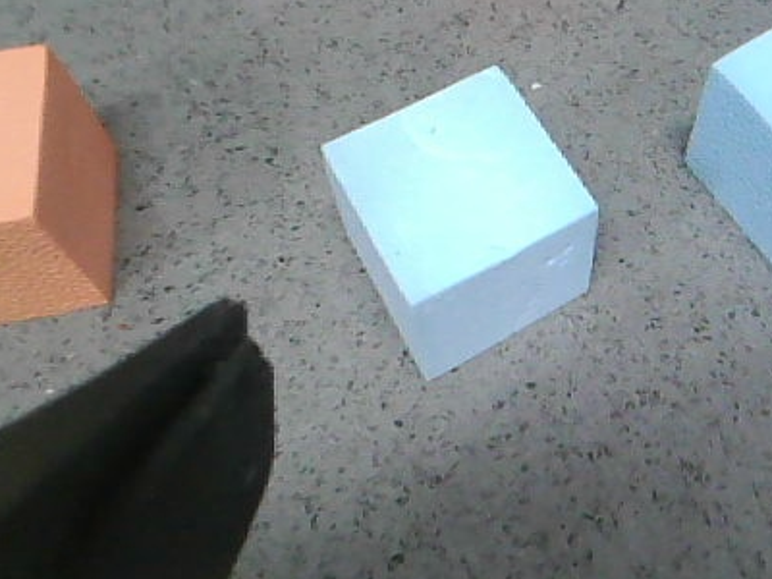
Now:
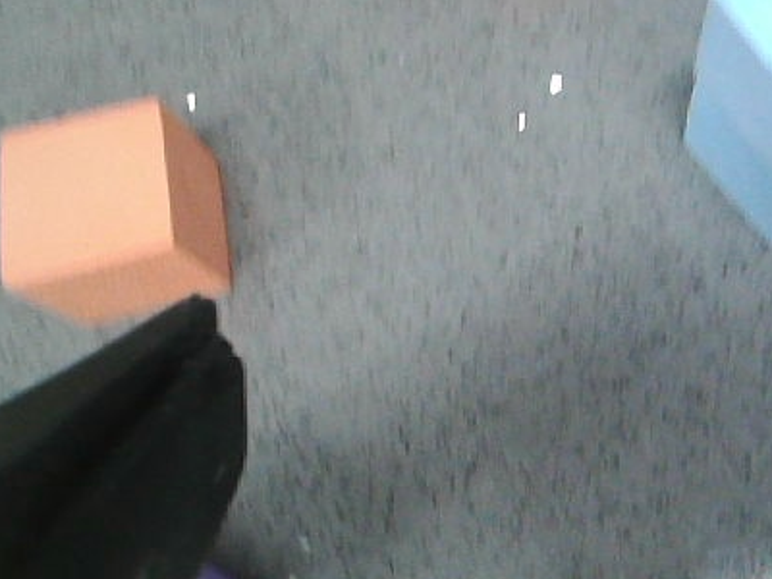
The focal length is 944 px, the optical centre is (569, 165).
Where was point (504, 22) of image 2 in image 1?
[480, 15]
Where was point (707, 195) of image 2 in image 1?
[711, 220]
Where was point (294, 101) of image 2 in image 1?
[221, 85]
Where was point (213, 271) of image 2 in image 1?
[88, 267]
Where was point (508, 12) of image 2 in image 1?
[485, 5]
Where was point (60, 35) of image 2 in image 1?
out of view
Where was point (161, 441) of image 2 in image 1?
on the gripper
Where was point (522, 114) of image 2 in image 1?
hidden
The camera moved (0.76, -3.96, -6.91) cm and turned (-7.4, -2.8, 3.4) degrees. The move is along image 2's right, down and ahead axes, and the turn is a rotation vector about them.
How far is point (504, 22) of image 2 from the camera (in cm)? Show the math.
Match in image 1: (480, 15)
Lens distortion: small
Corrected for the turn = (480, 15) rotated by (7.4, 2.8, -3.4) degrees = (512, -108)
Parallax in y = -108 − 22 = -130 px
Pixels from centre = -108 − 165 = -273 px
Depth = (focal length × move down − pixels from centre × move ahead) ÷ parallax = (944 × (-3.96) − (-273) × (-6.91)) ÷ (-130) = (-3738.24 − 1886.43) ÷ (-130) = -5624.67 ÷ (-130) = 43.3 cm
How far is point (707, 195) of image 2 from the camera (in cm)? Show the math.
Match in image 1: (711, 220)
Lens distortion: small
Corrected for the turn = (711, 220) rotated by (7.4, 2.8, -3.4) degrees = (758, 88)
Parallax in y = 88 − 195 = -107 px
Pixels from centre = 88 − 165 = -77 px
Depth = (focal length × move down − pixels from centre × move ahead) ÷ parallax = (944 × (-3.96) − (-77) × (-6.91)) ÷ (-107) = (-3738.24 − 532.07) ÷ (-107) = -4270.31 ÷ (-107) = 39.9 cm
